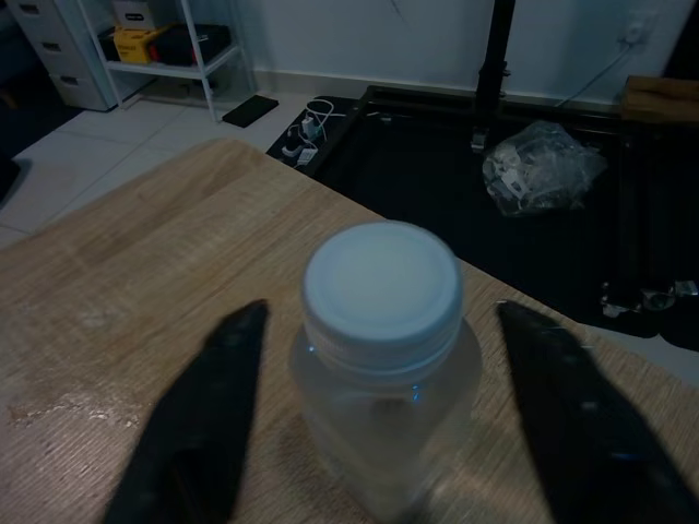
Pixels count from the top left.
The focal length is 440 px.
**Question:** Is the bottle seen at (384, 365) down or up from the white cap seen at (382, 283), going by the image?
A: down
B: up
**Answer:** A

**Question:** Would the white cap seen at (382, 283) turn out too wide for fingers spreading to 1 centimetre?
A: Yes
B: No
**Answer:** A

